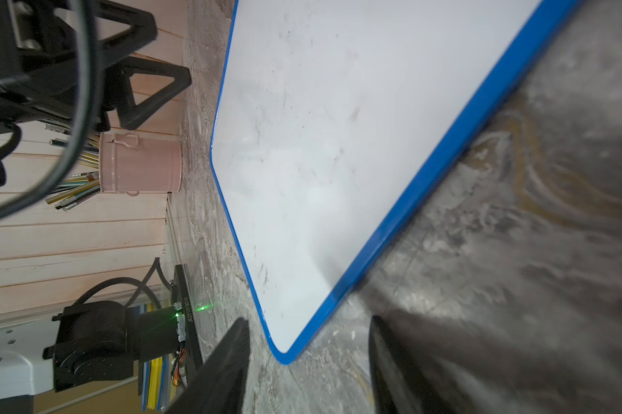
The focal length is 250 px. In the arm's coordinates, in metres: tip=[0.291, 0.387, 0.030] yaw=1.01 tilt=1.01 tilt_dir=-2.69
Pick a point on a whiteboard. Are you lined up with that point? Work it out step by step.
Whiteboard: pixel (373, 67)
Going straight down, the gripper lands at: (348, 316)
Offset right in the image ≈ 0.017 m
Offset up in the image ≈ 0.093 m
Image right, in the arm's axes = (cos(yaw), sin(yaw)) = (cos(1.01), sin(1.01)) = (0.532, 0.847)
Image up, in the arm's axes = (-sin(yaw), cos(yaw)) = (-0.847, 0.532)
Move = offset right * image right + offset up * image up = 0.017 * (0.532, 0.847) + 0.093 * (-0.847, 0.532) = (-0.070, 0.064) m
Goal = tip + move = (0.291, 0.387) + (-0.070, 0.064) = (0.221, 0.451) m
Distance to move = sqrt((-0.070)^2 + 0.064^2) = 0.095 m
Lined up (within 0.02 m)? 0.095 >= 0.02, so no
